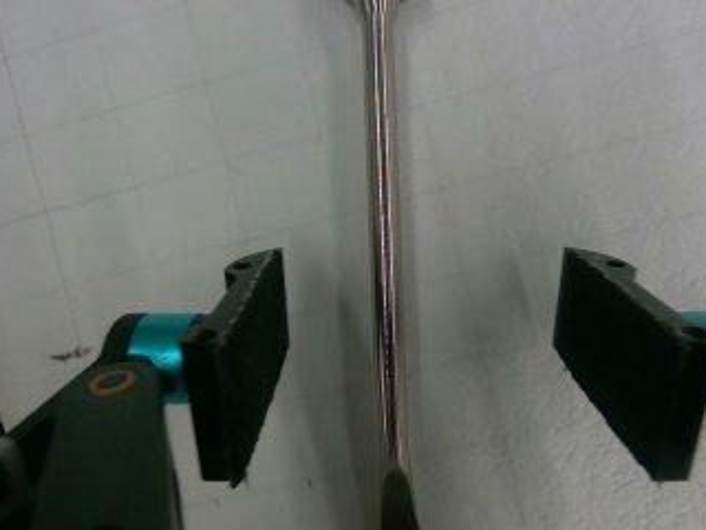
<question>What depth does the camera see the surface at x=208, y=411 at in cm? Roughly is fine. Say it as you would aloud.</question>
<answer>Six centimetres.</answer>
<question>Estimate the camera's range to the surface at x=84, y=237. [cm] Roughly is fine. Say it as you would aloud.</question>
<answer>Twelve centimetres.</answer>
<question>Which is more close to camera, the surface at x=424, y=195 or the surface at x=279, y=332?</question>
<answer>The surface at x=279, y=332.</answer>
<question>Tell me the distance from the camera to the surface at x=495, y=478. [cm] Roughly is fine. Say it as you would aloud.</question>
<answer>Eleven centimetres.</answer>
